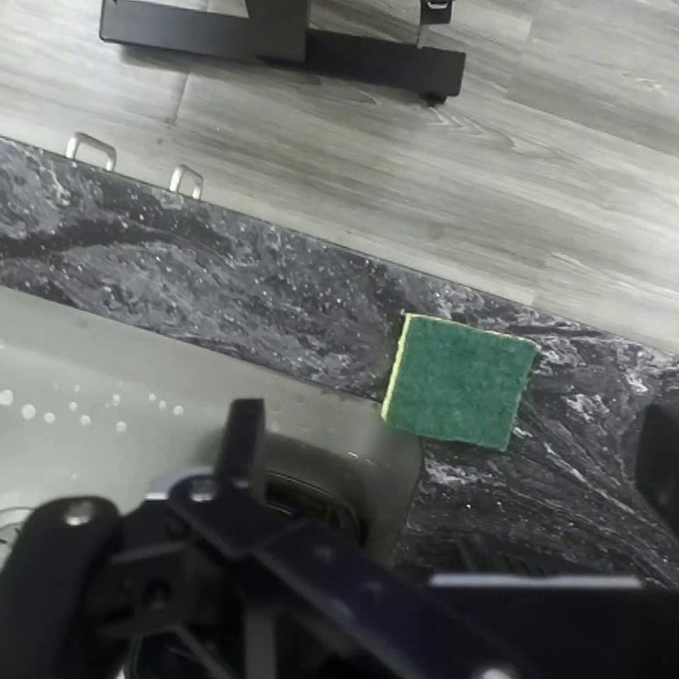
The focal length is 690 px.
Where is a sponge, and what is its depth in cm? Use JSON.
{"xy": [456, 381], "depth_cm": 41.8}
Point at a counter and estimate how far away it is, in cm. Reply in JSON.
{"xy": [237, 283], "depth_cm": 41.9}
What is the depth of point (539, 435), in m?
0.442
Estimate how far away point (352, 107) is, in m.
1.314
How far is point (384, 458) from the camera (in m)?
0.554
